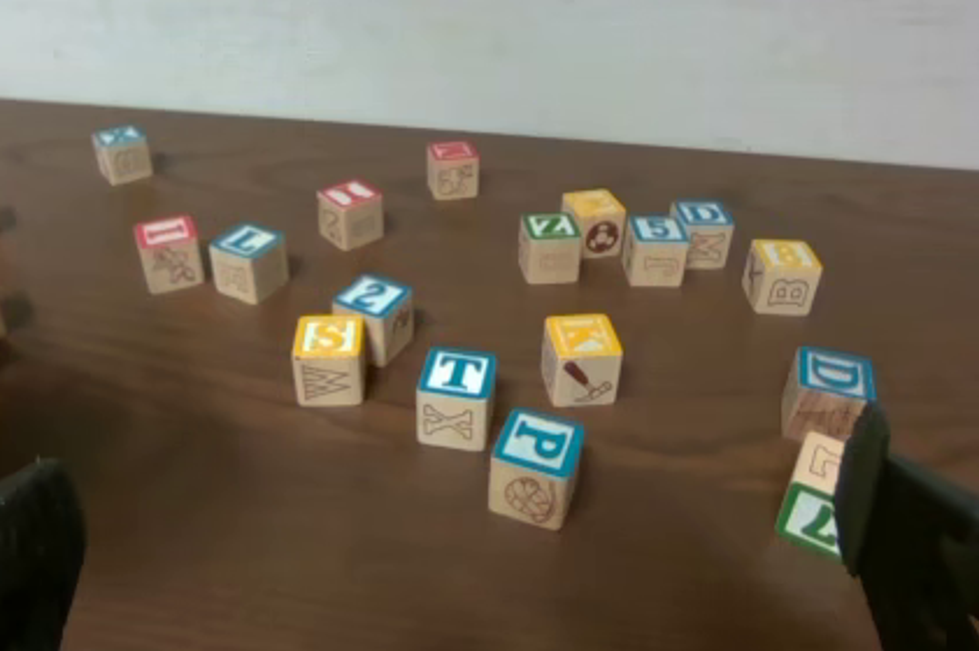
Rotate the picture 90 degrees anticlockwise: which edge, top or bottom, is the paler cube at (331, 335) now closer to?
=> Bottom
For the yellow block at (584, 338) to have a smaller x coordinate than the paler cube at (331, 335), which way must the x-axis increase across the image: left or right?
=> Left
